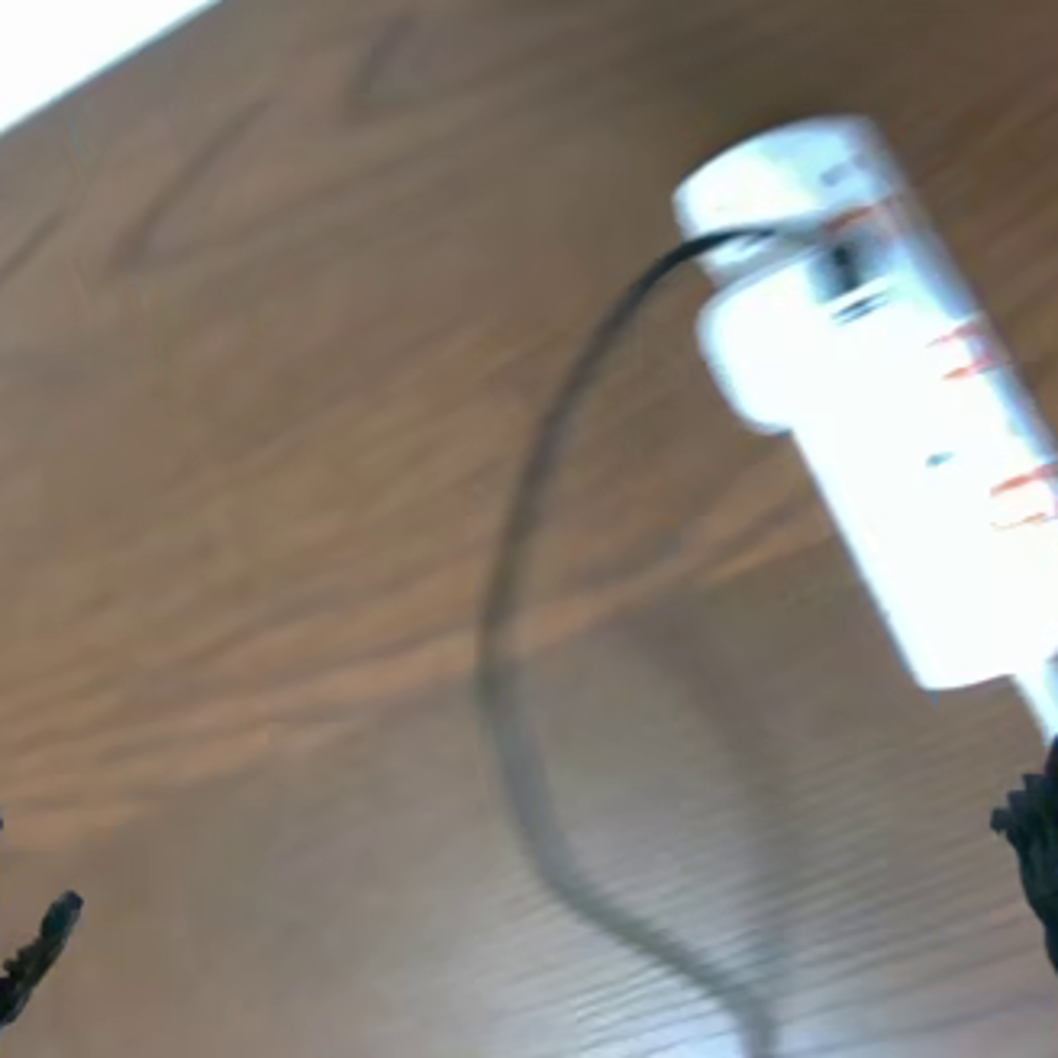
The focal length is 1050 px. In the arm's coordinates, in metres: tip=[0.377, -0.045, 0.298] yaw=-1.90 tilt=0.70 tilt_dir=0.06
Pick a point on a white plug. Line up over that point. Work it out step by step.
White plug: at (856, 359)
Spot straight below the gripper: (726, 742)
Error right in the image ≈ 0.051 m
Error up in the image ≈ 0.123 m
Image right, in the arm's axes = (cos(yaw), sin(yaw)) = (cos(-1.90), sin(-1.90)) = (-0.323, -0.946)
Image up, in the arm's axes = (-sin(yaw), cos(yaw)) = (0.946, -0.323)
Move = error right · image right + error up · image up = 0.051 · (-0.323, -0.946) + 0.123 · (0.946, -0.323) = (0.100, -0.088) m
Goal = tip + move = (0.377, -0.045) + (0.100, -0.088) = (0.477, -0.133) m
Length of the move = √(0.100² + (-0.088)²) = 0.133 m
Lined up before moving (within 0.02 m)? 0.133 ≥ 0.02, so no
